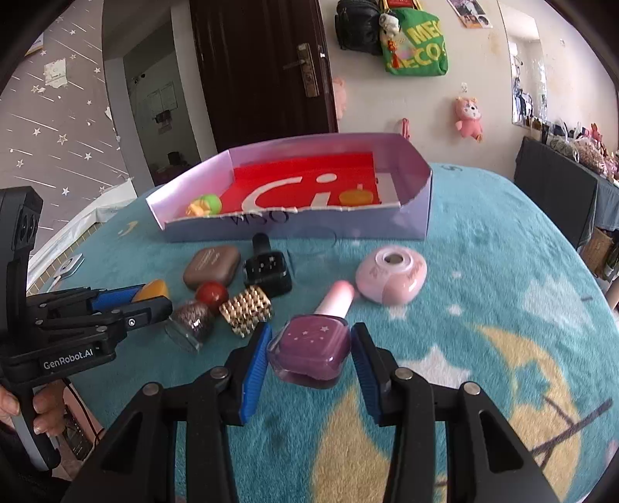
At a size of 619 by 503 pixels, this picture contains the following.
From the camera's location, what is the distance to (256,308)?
14.3 centimetres

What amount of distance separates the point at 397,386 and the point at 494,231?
0.761ft

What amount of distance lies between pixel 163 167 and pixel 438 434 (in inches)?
201.35

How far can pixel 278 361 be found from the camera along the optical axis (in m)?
0.104

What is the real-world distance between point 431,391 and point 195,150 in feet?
14.795

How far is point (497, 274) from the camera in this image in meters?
0.154

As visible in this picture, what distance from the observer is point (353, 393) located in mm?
112

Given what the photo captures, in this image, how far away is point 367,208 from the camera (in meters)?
0.183

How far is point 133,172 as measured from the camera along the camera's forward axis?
5.512 feet

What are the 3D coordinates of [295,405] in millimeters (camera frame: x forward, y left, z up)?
(111, 8, -72)

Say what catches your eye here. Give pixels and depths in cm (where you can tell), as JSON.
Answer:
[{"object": "pink round compact", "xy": [391, 277], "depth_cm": 14.3}, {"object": "clear disc", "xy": [313, 248]}, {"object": "purple nail polish bottle", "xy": [310, 350], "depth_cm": 10.2}, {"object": "teal cloth", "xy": [503, 271], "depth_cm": 15.5}]

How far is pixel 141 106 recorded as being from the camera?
9.678ft

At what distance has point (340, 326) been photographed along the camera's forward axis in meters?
0.111

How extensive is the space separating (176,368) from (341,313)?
117 mm

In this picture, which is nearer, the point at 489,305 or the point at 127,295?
the point at 489,305

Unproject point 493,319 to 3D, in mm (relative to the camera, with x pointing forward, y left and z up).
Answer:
(125, -126, -35)

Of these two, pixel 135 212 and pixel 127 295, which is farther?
pixel 135 212
